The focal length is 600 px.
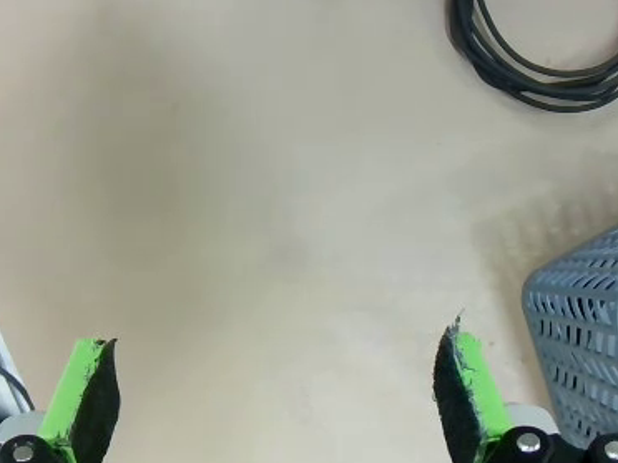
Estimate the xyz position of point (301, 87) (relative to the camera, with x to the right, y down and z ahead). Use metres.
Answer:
(-0.004, -0.087, 0.353)

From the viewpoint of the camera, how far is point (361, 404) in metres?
0.36

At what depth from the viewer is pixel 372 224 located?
1.175ft

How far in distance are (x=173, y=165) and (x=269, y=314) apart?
0.344 feet

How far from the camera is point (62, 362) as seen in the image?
0.34 m

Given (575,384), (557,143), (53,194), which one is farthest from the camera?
(557,143)

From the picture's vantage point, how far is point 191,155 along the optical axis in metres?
0.35

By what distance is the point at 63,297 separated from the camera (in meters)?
0.34

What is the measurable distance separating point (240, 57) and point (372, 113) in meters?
0.09

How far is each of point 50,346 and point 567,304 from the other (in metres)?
0.30

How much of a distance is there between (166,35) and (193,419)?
23.4 centimetres

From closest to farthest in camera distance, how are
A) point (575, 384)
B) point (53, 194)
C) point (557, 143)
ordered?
point (575, 384), point (53, 194), point (557, 143)

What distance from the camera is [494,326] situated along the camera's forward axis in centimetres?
36.6

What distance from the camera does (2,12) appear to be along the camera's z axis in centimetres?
33.3

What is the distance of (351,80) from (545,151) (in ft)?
0.45

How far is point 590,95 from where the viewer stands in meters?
0.36

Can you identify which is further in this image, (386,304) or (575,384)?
(386,304)

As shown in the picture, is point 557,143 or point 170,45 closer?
point 170,45

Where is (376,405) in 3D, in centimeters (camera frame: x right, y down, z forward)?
(4.2, 10.8, 35.9)

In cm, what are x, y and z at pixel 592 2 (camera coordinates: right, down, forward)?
(20.5, -15.9, 37.4)

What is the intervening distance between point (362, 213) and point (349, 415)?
12.4cm

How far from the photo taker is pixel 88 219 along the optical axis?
34.1 centimetres
